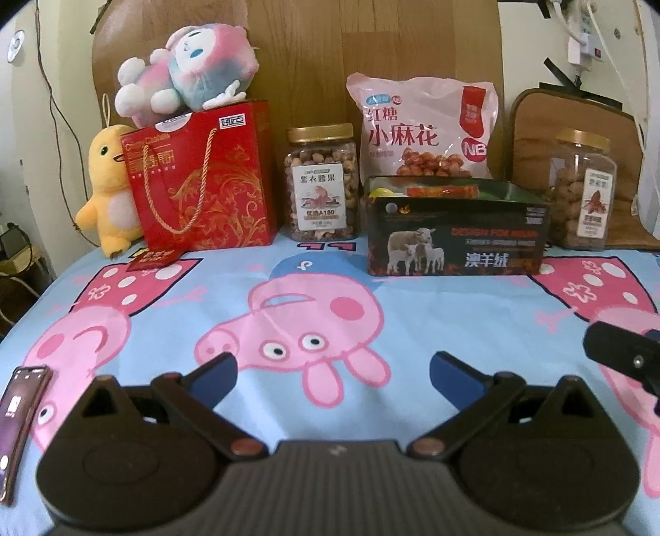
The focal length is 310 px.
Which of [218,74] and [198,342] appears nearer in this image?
[198,342]

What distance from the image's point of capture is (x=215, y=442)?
5.9 cm

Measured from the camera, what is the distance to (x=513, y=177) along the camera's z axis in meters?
0.438

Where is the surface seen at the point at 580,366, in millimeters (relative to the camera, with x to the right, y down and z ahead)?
(190, 64, 178)

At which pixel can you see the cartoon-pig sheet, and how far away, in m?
(413,313), 0.254 m

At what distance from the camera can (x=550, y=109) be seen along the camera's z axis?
1.176 feet

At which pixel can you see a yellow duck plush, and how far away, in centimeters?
(109,190), 36.0 centimeters

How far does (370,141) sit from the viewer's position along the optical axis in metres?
0.389

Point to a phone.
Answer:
(19,421)

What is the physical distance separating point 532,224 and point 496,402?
26.4cm

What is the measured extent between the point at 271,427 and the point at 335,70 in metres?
0.462

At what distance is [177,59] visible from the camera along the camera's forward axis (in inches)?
11.16

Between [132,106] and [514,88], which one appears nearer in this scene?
[132,106]

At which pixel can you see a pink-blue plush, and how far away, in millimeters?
(186,74), 287 millimeters

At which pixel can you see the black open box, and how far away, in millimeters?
[454, 235], 281 millimeters

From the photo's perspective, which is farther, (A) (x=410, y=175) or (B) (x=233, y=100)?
(A) (x=410, y=175)

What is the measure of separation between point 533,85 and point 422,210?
37.3cm

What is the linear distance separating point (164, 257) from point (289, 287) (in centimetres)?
20.7

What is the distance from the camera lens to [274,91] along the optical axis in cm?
40.3

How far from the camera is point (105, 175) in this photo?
34.3 cm

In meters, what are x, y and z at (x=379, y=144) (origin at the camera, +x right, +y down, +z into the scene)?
(0.057, -0.190, 0.384)

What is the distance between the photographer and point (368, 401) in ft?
0.602

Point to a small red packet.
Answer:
(154, 259)
